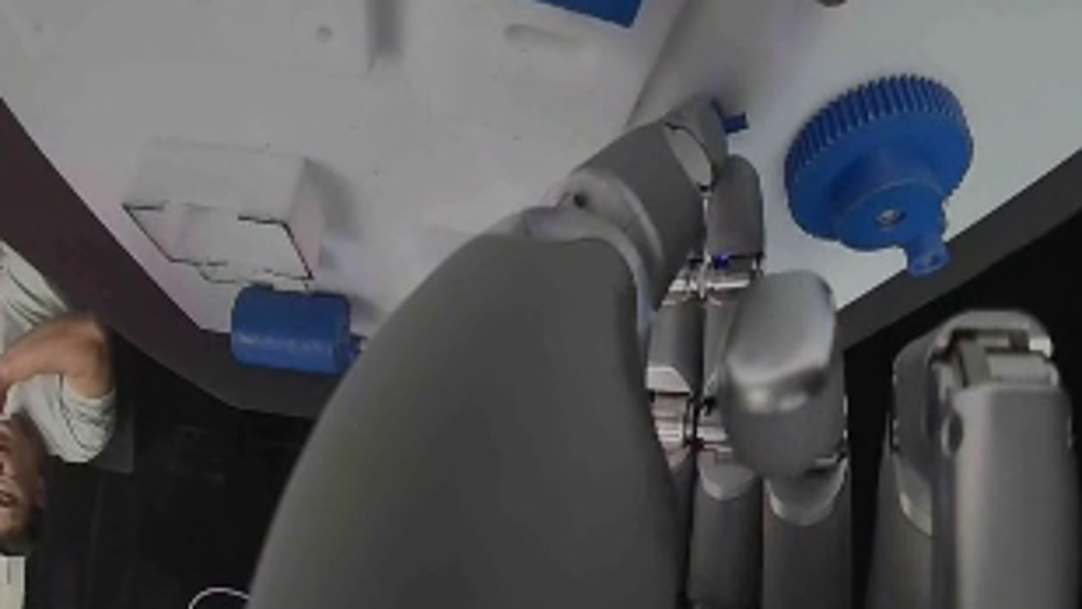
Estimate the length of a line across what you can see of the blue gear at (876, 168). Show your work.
Real size ≈ 4.8 cm
Endpoints: (858, 245), (898, 78)
Apparent size = √((898 − 858)² + (245 − 78)²) = 172 px
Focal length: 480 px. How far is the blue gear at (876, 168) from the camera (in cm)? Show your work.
Distance = focal length × real size / apparent size = 480 × 4.8 / 172 = 13.4 cm
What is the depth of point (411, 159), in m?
0.138
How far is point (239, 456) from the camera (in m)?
1.240
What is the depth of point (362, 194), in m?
0.150
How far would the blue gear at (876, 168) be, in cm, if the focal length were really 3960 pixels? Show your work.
Distance = focal length × real size / apparent size = 3960 × 4.8 / 172 = 110.5 cm
